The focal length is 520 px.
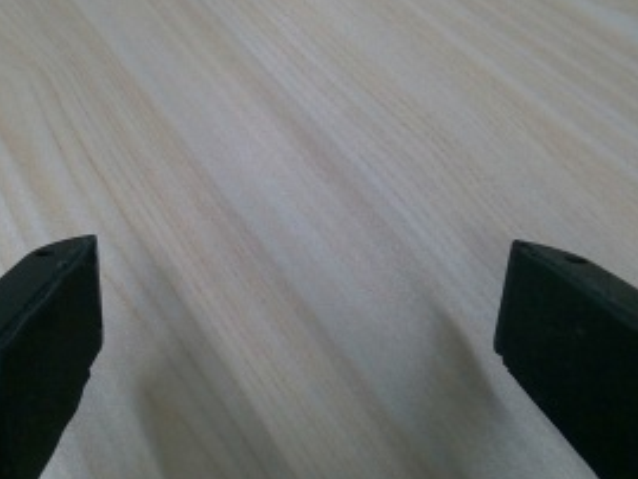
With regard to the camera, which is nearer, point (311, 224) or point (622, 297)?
point (622, 297)

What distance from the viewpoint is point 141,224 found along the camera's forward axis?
12.7 cm

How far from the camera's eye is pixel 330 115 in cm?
14.4

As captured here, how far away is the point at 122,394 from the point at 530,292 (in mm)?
85

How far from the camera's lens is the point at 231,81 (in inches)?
5.73

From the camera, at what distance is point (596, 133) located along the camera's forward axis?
0.491ft

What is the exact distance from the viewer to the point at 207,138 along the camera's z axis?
138 mm

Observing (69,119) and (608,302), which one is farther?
(69,119)

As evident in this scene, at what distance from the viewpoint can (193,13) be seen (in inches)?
6.06

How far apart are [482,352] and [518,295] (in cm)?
3.4

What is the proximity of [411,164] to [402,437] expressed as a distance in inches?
2.67

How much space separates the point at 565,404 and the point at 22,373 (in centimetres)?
7.8

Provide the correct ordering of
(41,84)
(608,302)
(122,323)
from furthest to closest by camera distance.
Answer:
(41,84)
(122,323)
(608,302)

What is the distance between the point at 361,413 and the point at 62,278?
71 mm

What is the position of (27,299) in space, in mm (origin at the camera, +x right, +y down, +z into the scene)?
(-40, 8, 66)

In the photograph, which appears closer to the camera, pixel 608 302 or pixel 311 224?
pixel 608 302

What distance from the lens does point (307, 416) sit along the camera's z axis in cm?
11.4

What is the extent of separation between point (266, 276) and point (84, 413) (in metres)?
0.05

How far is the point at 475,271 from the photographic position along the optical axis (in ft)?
0.43

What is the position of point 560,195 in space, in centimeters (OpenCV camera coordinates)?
(6.1, -1.1, 14.1)

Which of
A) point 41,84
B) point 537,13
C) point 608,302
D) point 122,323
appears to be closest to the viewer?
point 608,302

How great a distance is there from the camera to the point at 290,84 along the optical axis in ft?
0.48

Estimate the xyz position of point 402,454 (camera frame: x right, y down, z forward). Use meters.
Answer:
(0.017, 0.046, 0.114)
